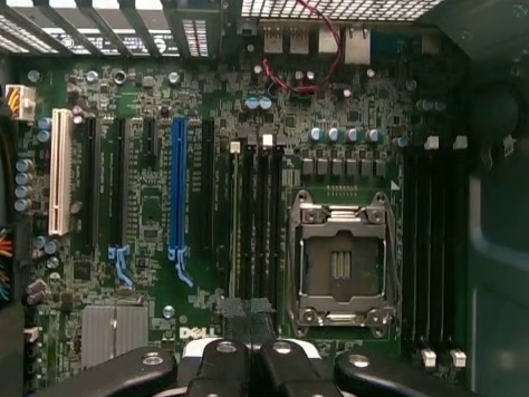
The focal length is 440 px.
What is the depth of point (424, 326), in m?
0.310
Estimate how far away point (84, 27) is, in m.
0.246
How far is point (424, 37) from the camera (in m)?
0.297
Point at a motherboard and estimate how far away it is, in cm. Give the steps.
Pixel: (193, 190)
Endpoints: (28, 224), (404, 192)
Apparent size = √((404 − 28)² + (224 − 192)²) = 377 px
True size ≈ 27.0 cm
Distance = focal length × true size / apparent size = 440 × 27.0 / 377 = 31.5 cm
